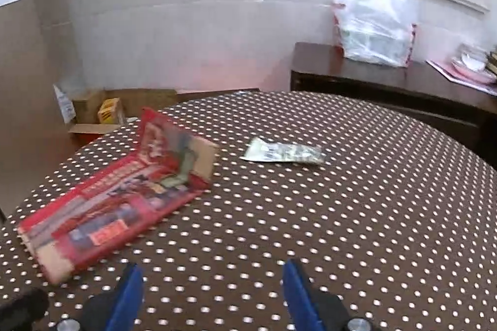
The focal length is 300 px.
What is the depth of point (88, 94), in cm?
126.8
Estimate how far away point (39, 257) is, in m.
0.194
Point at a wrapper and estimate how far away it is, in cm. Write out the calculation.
Pixel: (283, 152)
Endpoints: (246, 148), (325, 157)
Size in the image = √((325 − 246)² + (157 − 148)²) = 80 px
Actual size ≈ 8.0 cm
Distance = focal length × actual size ÷ size in the image = 300 × 8.0 ÷ 80 = 30.0 cm
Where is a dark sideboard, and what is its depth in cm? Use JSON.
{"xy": [406, 84], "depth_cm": 65.1}
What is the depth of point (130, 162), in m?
0.284
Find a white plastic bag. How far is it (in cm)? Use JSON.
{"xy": [374, 20], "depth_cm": 69.9}
